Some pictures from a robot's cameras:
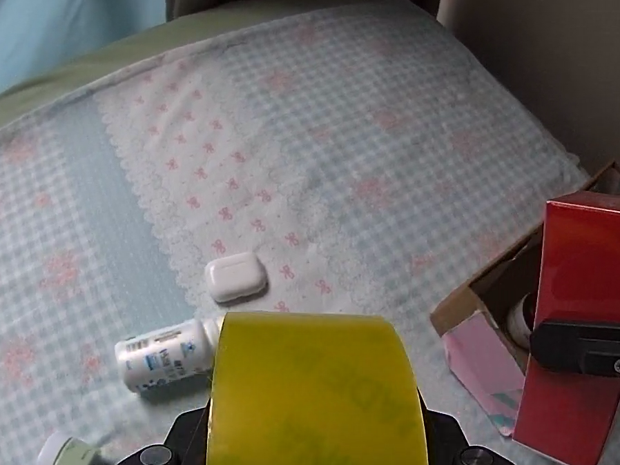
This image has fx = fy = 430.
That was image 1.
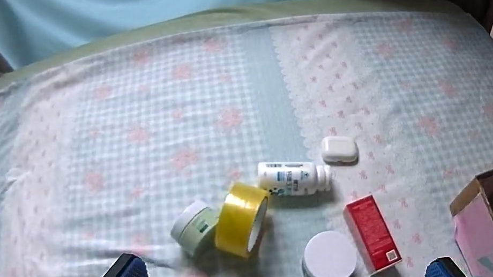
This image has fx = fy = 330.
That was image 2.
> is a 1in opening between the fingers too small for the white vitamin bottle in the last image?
Yes.
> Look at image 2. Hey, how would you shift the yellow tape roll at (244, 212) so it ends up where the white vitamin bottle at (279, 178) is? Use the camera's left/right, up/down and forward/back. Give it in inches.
Right 1.6in, up 1.5in and forward 2.9in.
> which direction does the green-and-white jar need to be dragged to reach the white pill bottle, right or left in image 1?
Right.
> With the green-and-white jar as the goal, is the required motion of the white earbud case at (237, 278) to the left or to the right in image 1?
Left.
